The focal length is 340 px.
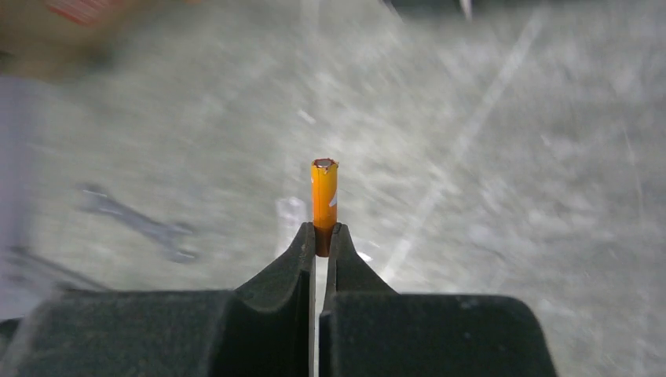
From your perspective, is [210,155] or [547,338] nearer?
[547,338]

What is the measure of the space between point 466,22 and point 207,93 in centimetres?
27.6

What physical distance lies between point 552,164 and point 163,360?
276 mm

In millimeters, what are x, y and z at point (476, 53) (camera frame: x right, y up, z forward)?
(107, 104, 264)

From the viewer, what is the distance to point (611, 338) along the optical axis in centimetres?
23.3

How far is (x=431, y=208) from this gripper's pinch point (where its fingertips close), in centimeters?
15.7

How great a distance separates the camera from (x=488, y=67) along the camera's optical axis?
0.261m

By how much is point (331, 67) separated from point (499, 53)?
0.143 metres

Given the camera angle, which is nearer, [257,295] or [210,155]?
[257,295]

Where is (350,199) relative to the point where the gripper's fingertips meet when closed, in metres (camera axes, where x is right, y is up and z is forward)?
(0.016, 0.007, 0.164)

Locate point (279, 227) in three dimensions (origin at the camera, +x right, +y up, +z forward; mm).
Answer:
(-61, -41, 349)

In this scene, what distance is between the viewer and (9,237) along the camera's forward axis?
577 mm

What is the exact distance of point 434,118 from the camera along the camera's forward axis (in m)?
0.279

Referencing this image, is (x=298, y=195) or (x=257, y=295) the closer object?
(x=257, y=295)

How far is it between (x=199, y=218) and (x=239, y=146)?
102 mm

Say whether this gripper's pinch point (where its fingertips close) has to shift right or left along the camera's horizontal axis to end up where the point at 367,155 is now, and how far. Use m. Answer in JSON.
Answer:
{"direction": "right", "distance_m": 0.031}

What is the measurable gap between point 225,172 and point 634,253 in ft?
1.187

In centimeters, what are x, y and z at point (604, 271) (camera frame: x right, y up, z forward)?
(18.4, -5.9, 23.4)

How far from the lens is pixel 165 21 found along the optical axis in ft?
1.344

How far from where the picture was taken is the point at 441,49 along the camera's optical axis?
0.275 metres

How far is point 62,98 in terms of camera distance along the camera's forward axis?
510 mm

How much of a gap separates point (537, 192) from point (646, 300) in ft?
0.313

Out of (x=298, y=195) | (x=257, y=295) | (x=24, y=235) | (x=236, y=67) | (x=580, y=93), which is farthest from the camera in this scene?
(x=24, y=235)

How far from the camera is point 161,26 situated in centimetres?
41.3

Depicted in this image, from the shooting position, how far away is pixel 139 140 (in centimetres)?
43.8

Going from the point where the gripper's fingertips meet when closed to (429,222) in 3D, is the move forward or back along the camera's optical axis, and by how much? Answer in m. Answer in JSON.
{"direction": "forward", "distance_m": 0.135}

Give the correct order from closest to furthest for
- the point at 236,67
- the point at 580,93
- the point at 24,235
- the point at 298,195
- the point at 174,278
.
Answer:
the point at 580,93, the point at 298,195, the point at 236,67, the point at 174,278, the point at 24,235
